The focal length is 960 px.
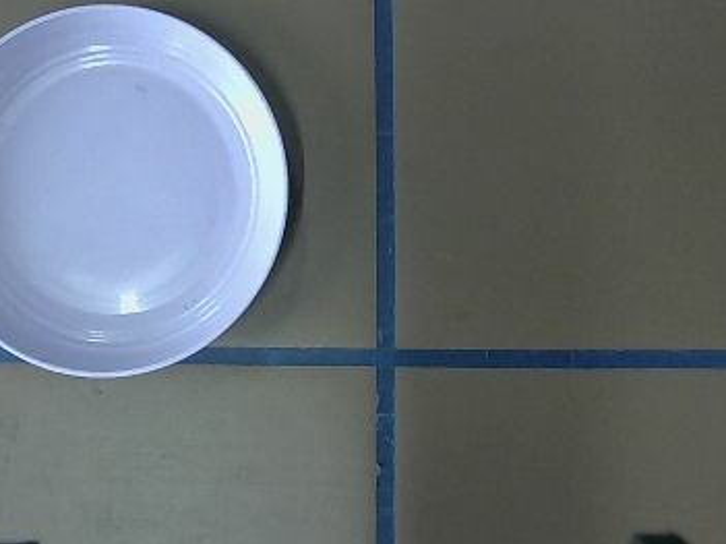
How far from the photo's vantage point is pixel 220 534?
518 mm

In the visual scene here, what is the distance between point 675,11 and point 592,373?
0.20 metres

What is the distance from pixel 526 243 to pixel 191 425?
8.03 inches

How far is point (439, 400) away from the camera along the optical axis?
0.52 m

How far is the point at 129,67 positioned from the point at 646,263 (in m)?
0.29

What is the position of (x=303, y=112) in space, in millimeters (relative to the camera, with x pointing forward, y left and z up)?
(515, 32, 86)

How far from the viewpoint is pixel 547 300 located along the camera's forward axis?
1.703 feet

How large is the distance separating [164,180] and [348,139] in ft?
0.34

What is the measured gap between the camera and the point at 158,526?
51.7cm

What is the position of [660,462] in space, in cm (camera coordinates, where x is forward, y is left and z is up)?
(52.2, -15.3, -9.8)

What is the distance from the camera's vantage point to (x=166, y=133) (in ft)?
1.67

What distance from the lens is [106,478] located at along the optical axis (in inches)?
20.33

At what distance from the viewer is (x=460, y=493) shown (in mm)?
520

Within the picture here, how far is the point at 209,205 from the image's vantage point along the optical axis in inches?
20.10

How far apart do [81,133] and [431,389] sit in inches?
9.21

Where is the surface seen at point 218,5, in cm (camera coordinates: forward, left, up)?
(51.3, 7.9, 14.6)

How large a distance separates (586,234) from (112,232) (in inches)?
9.95

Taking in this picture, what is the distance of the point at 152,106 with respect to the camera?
0.51 meters
